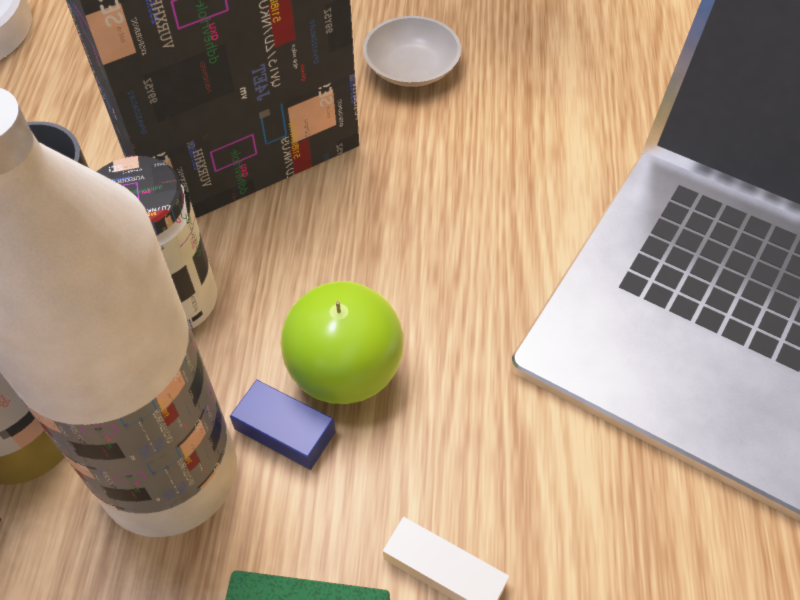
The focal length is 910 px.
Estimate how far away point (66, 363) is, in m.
0.379
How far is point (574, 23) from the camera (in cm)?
81.5
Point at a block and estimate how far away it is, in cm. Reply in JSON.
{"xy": [443, 564], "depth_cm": 52.8}
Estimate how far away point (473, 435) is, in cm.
59.0
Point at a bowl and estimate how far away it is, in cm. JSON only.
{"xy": [412, 50], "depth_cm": 79.0}
